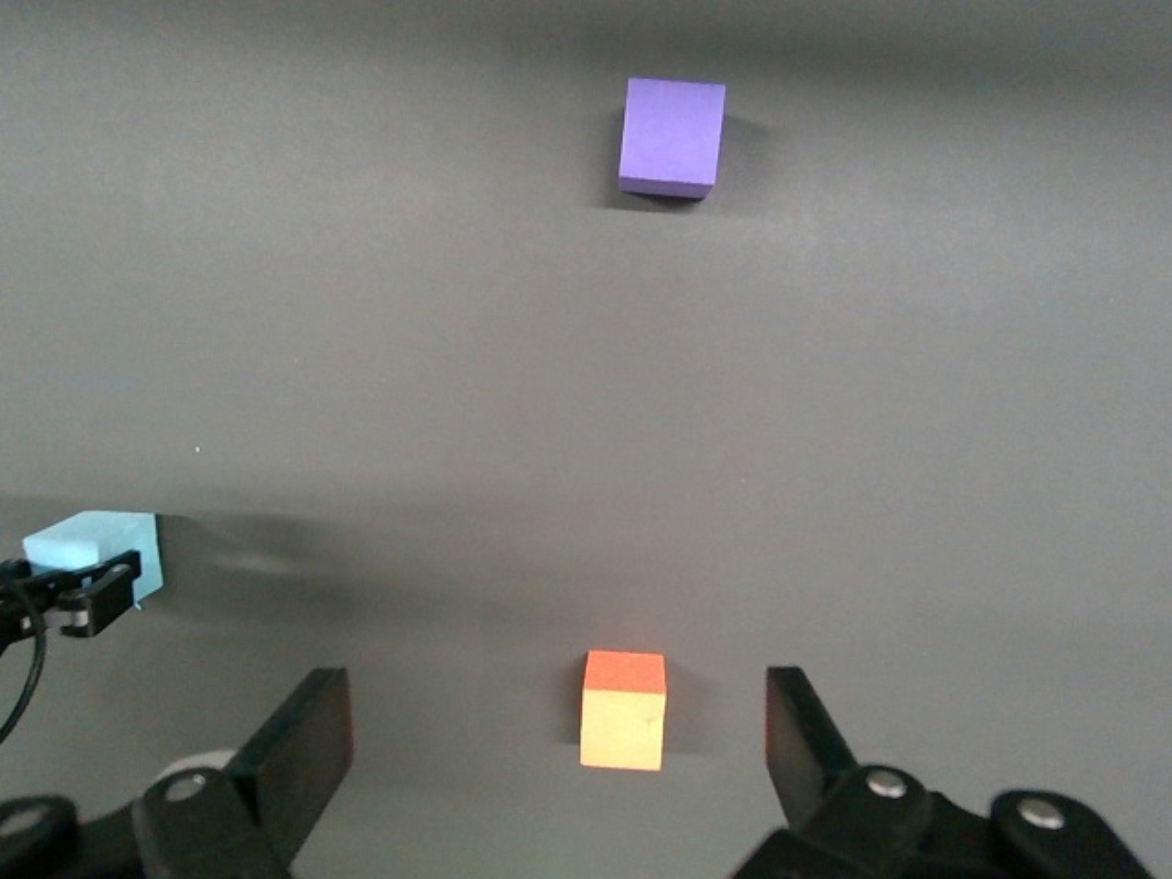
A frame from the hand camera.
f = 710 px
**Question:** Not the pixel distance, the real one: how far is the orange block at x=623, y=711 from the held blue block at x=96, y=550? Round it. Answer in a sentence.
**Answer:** Between the orange block at x=623, y=711 and the held blue block at x=96, y=550, the distance is 39 centimetres.

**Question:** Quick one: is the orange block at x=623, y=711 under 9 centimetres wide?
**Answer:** Yes

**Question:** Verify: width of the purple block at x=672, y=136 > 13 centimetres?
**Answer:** No

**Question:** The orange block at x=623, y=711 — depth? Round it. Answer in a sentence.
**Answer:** The orange block at x=623, y=711 sits 51 centimetres from the camera.

